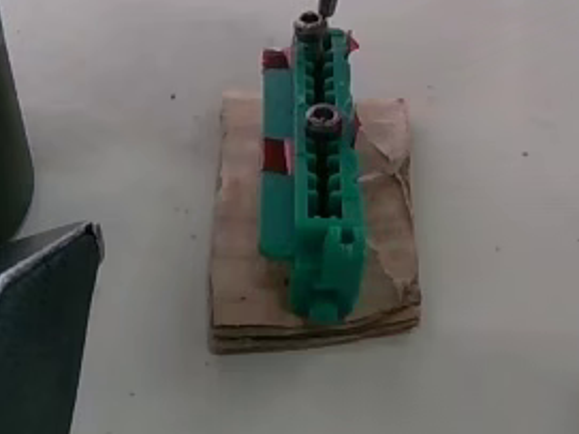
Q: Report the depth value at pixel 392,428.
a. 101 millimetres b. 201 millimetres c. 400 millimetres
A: a
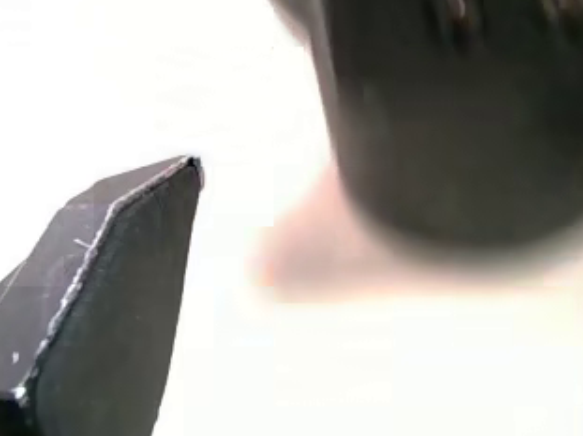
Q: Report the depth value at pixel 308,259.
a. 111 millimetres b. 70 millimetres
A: a
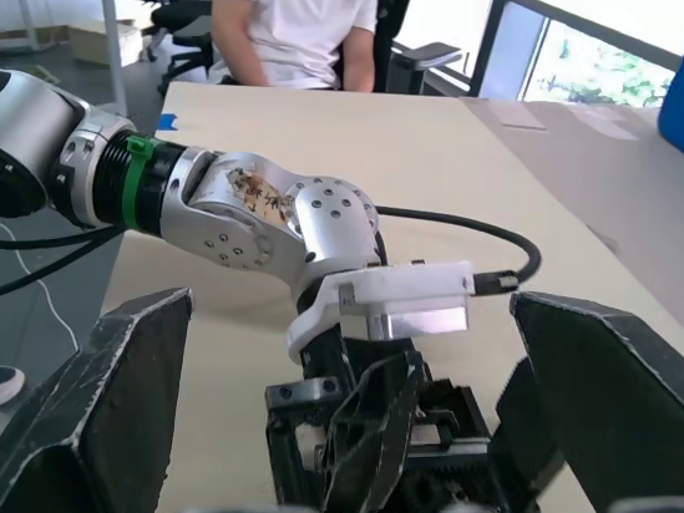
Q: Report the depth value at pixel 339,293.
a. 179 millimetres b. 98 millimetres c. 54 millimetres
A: a
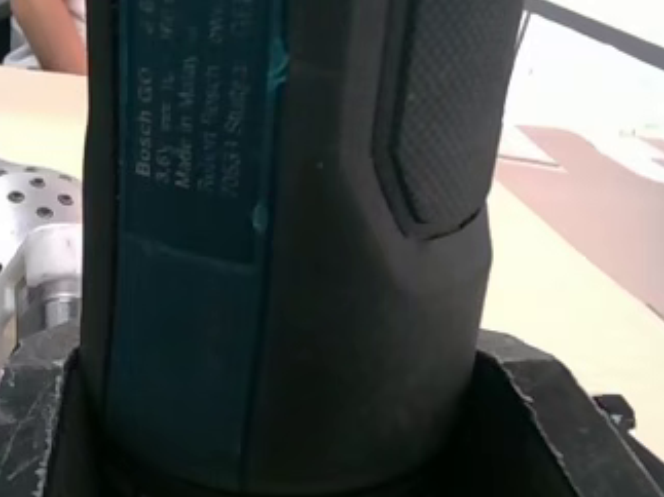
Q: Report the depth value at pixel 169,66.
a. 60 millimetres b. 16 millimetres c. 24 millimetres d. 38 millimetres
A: a
